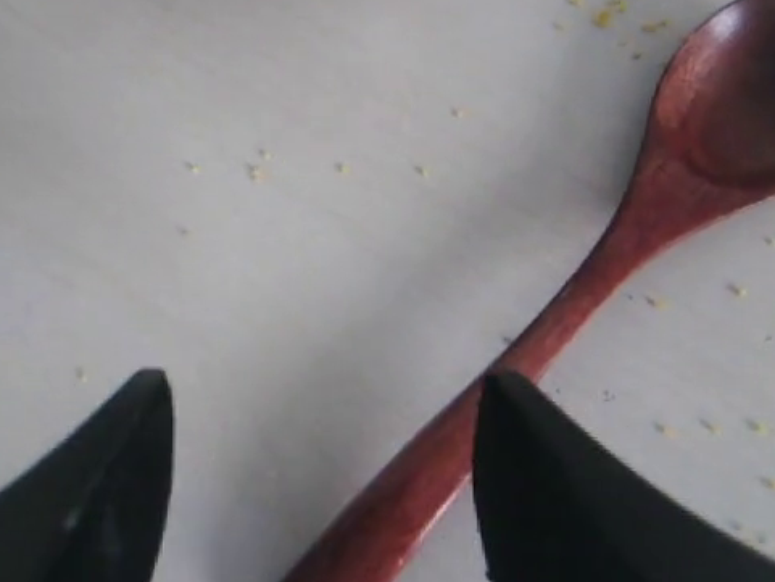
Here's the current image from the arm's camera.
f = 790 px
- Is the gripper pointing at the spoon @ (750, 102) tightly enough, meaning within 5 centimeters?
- no
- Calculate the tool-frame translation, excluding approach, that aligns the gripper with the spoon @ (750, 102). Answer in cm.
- right: 9.3 centimeters / up: 3.3 centimeters
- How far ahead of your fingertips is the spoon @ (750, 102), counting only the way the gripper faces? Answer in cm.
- ~7.0 centimeters
